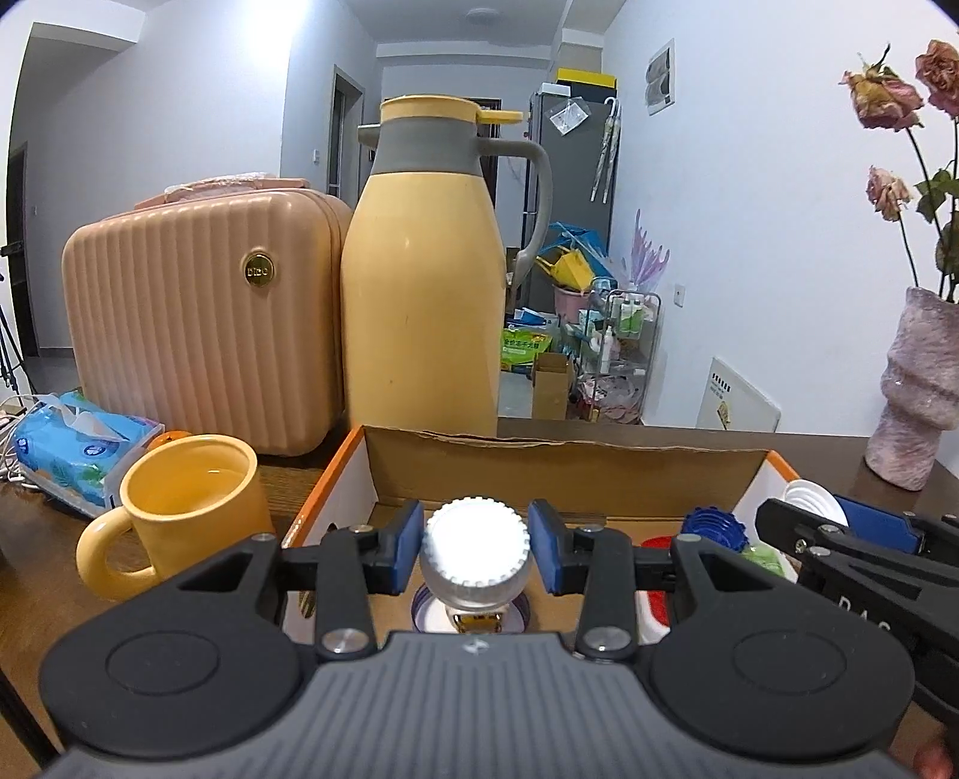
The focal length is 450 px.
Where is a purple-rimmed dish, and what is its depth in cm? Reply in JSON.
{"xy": [420, 606], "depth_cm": 24.2}
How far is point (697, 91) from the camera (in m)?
1.292
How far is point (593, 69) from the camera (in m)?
2.709
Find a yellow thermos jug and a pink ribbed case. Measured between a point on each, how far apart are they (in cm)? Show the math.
Yellow thermos jug: at (420, 300), depth ≈ 32.1 cm
Pink ribbed case: at (198, 312), depth ≈ 31.2 cm
Offset across the image ≈ 18.7 cm
Depth offset = 32.1 - 31.2 = 0.9 cm
Distance = sqrt(offset across the image^2 + depth offset^2) = sqrt(18.7^2 + 0.9^2) = 18.7 cm
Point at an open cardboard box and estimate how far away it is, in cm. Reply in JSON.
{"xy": [564, 465], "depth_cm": 32.0}
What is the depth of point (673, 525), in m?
0.329
